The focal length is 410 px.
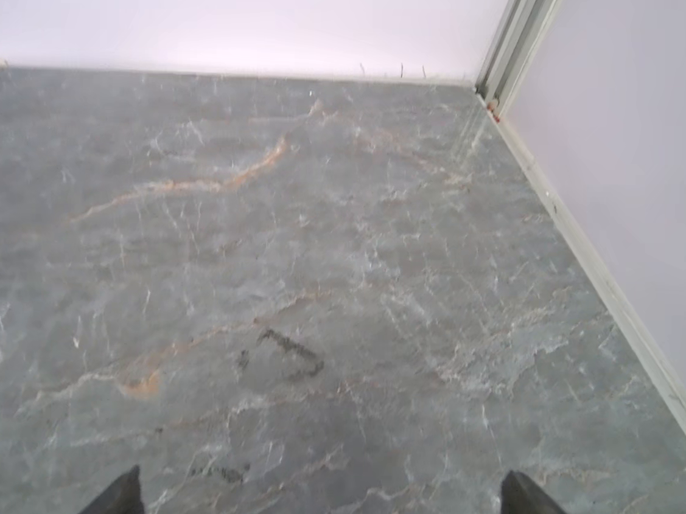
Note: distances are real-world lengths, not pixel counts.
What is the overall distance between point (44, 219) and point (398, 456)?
0.267 meters

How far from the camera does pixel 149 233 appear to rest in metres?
0.275

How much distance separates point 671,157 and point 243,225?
0.318 m

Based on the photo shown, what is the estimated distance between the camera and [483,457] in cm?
22.1

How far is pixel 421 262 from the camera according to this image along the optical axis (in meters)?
0.298

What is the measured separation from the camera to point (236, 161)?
0.332 m

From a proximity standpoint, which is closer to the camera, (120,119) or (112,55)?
(120,119)

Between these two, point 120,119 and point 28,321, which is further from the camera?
point 120,119

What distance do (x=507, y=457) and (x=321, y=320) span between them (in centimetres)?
12.4

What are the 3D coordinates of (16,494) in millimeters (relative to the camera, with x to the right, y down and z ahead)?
(-148, 101, 175)

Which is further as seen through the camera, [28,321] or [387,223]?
[387,223]

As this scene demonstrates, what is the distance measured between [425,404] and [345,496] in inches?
2.57

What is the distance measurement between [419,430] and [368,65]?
0.376 meters

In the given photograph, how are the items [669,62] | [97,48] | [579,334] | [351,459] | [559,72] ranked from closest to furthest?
[351,459], [579,334], [669,62], [97,48], [559,72]

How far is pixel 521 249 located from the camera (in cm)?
32.1

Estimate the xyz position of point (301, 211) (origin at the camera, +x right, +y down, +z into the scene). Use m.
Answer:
(-0.032, -0.032, 0.309)

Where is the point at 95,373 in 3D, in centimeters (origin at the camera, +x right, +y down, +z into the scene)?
(-13.4, 5.9, 21.3)

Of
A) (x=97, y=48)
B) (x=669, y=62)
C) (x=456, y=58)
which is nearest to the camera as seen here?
(x=669, y=62)

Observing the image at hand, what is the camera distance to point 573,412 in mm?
246

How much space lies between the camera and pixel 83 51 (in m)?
0.386

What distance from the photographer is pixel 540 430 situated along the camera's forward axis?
0.236m

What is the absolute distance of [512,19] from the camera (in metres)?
0.456

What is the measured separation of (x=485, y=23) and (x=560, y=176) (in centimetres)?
18.3
